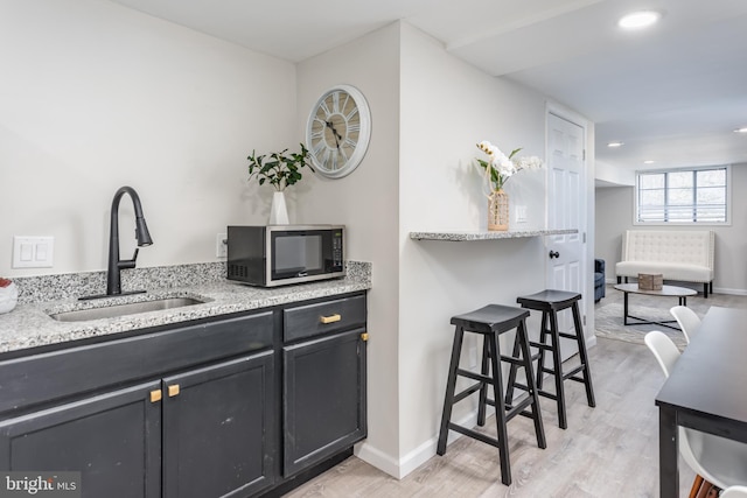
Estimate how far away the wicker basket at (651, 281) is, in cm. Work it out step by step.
Edges: (637, 282), (663, 282)
Physical size ≈ 31.0 cm
Size in pixels = 663 − 637 = 26 px
Focal length ≈ 440 px
Depth = focal length × physical size ÷ size in pixels = 440 × 31.0 ÷ 26 = 524.6 cm
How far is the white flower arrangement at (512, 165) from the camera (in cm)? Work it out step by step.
Edges: (475, 162), (542, 162)
Physical size ≈ 38.1 cm
Size in pixels = 542 − 475 = 67 px
Depth = focal length × physical size ÷ size in pixels = 440 × 38.1 ÷ 67 = 250.2 cm
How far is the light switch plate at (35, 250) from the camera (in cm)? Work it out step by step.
Edges: (12, 252), (54, 252)
Physical size ≈ 16.1 cm
Size in pixels = 54 − 12 = 42 px
Depth = focal length × physical size ÷ size in pixels = 440 × 16.1 ÷ 42 = 168.7 cm
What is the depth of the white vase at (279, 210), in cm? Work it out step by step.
Edges: (279, 190), (279, 225)
Physical size ≈ 17.5 cm
Size in pixels = 225 − 190 = 35 px
Depth = focal length × physical size ÷ size in pixels = 440 × 17.5 ÷ 35 = 220.0 cm
